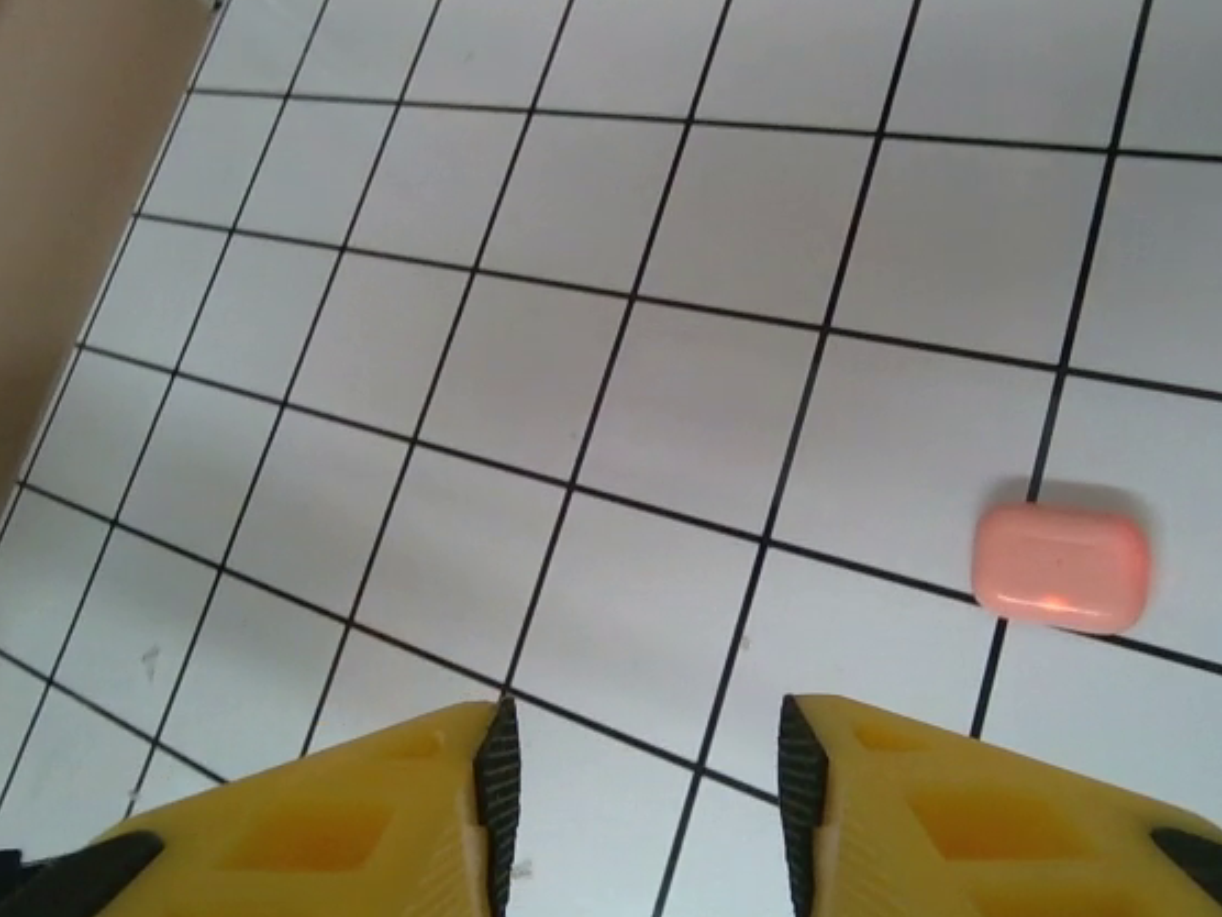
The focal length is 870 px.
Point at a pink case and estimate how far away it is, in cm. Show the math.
Position in the image: (1060, 564)
Edges: (1054, 626), (1068, 503)
Size in the image = √((1068 − 1054)² + (626 − 503)²) = 124 px
Actual size ≈ 4.6 cm
Distance from the camera = focal length × actual size ÷ size in the image = 870 × 4.6 ÷ 124 = 32.3 cm
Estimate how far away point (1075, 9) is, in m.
0.391
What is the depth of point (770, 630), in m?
0.369
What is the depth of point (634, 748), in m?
0.377
